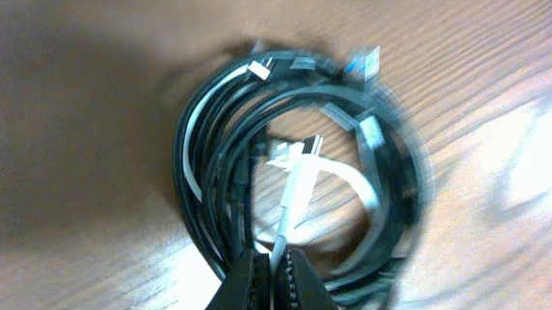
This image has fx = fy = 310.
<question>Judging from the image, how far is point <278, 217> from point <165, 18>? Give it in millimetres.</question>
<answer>116 mm</answer>
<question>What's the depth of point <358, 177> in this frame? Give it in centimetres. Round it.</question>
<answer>18 cm</answer>
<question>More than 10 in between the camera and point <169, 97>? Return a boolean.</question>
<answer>false</answer>
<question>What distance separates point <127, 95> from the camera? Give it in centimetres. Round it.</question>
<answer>15 cm</answer>
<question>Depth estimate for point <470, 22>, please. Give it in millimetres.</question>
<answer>211 mm</answer>
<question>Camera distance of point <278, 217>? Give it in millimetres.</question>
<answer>164 mm</answer>
